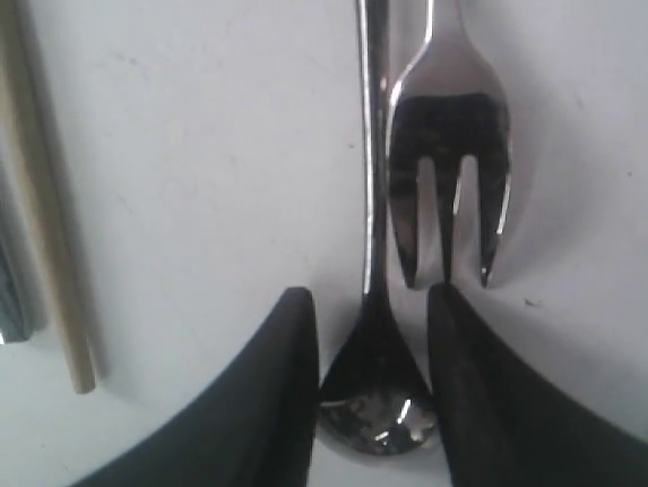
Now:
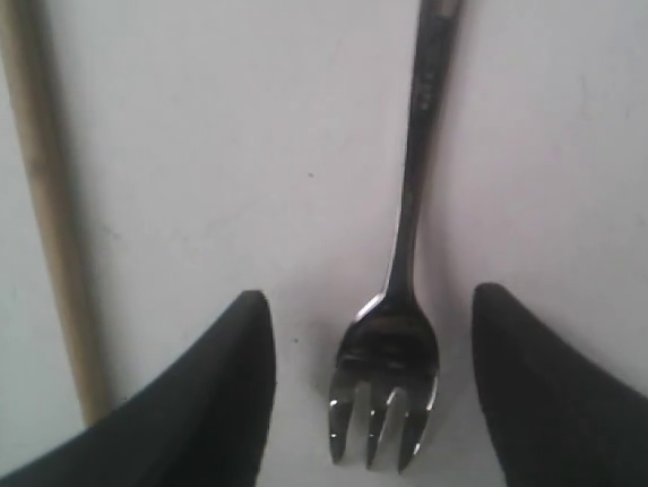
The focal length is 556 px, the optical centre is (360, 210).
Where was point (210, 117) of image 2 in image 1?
out of view
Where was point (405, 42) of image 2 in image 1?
out of view
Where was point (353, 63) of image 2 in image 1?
out of view
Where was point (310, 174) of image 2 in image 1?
out of view
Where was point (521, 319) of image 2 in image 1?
on the gripper
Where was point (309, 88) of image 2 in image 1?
out of view
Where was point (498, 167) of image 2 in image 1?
out of view
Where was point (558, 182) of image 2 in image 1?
out of view
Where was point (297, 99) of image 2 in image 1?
out of view
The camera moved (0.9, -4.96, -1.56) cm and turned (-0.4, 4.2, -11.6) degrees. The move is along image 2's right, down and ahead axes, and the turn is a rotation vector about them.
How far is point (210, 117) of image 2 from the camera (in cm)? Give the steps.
In image 1: out of view, so can't triangulate
Estimated depth ≈ 13.1 cm
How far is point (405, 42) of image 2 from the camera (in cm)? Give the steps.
In image 1: out of view, so can't triangulate
Estimated depth ≈ 12.7 cm
